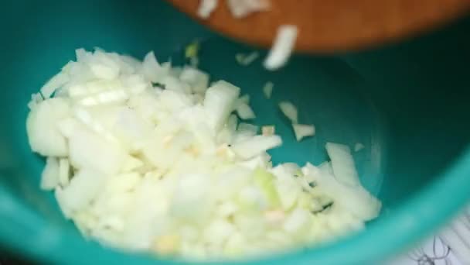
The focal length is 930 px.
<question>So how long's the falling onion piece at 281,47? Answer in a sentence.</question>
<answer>That's around 0.6 inches.</answer>
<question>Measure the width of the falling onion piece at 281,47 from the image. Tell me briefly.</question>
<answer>Roughly 0.3 inches.</answer>
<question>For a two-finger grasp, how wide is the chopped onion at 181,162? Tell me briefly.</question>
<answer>Roughly 5.3 inches.</answer>
